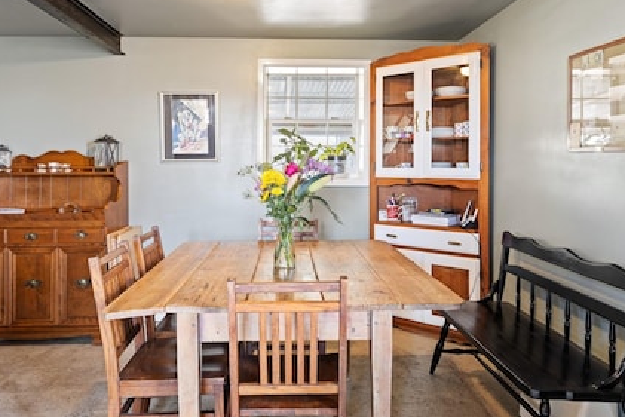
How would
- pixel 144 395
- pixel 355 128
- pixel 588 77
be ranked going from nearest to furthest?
pixel 144 395, pixel 588 77, pixel 355 128

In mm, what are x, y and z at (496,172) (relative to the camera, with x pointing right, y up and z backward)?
(1325, 266, -3470)

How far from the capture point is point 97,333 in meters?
3.53

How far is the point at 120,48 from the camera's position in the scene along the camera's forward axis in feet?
12.6

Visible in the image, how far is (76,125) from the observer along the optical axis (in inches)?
153

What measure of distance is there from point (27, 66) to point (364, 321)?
359 cm

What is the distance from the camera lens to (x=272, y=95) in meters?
4.03

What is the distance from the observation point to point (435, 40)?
13.5ft

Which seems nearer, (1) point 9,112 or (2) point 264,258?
(2) point 264,258

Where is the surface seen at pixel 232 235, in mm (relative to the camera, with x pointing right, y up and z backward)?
(-694, -220, -4076)

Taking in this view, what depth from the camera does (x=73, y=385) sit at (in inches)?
115

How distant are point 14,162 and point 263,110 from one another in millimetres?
2093

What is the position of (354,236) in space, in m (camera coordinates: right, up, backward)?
(0.36, -0.24, -4.21)

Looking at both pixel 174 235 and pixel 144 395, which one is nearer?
pixel 144 395

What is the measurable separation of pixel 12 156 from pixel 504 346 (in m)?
3.86

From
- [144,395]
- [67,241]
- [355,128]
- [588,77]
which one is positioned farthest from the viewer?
[355,128]

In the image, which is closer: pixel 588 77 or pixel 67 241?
pixel 588 77

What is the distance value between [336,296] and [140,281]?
2.91 ft

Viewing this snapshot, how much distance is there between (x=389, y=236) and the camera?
3854mm

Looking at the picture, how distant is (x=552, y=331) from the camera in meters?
2.46

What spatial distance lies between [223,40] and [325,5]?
3.89 feet

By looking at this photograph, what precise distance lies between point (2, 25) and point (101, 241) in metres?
1.83

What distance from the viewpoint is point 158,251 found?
2.78 m
